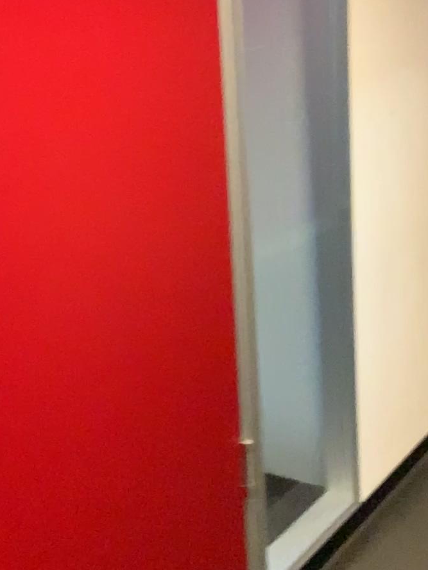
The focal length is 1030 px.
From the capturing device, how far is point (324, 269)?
8.24ft

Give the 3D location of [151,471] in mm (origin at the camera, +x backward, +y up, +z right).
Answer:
(-1866, -329, -110)

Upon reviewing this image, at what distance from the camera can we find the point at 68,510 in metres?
1.69

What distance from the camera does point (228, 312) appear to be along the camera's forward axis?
2012mm

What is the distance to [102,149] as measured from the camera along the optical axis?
1.64m

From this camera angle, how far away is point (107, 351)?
171 cm

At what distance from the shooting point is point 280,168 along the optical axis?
2.55 m

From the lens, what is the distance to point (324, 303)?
8.34ft

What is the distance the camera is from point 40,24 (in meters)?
1.48

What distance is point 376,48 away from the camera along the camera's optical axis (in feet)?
7.91

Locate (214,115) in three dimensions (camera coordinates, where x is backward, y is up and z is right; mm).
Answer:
(-1889, 313, -1)

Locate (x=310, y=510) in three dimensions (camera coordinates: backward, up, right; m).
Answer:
(-2.69, -0.58, 0.25)
